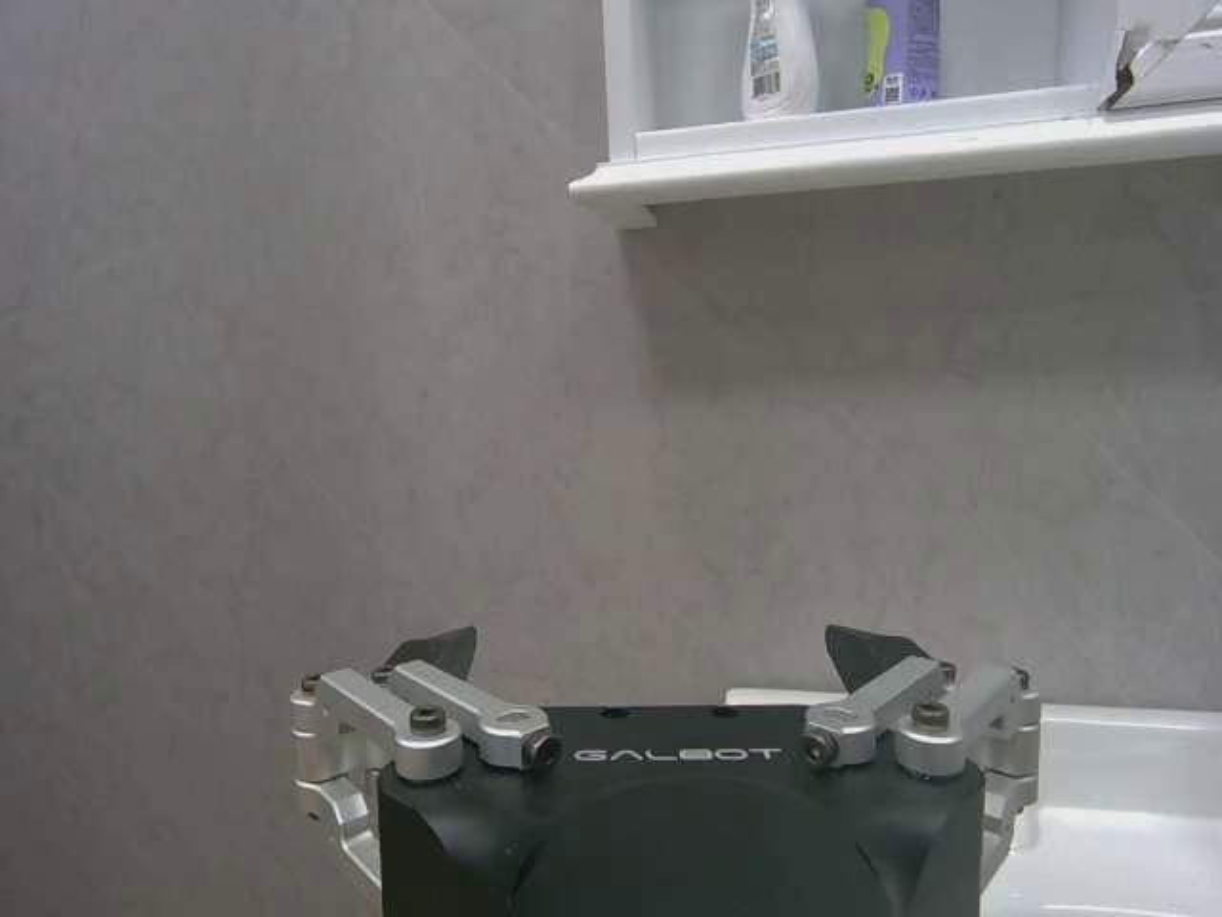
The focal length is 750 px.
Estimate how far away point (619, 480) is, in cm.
60.6
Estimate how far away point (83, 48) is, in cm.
65.3
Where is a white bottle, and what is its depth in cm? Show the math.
Pixel: (783, 65)
Endpoints: (745, 59), (816, 59)
Size in the image = 816 - 745 = 71 px
Actual size ≈ 4.2 cm
Distance = focal length * actual size / size in the image = 750 * 4.2 / 71 = 44.4 cm
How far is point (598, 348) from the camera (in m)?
0.592
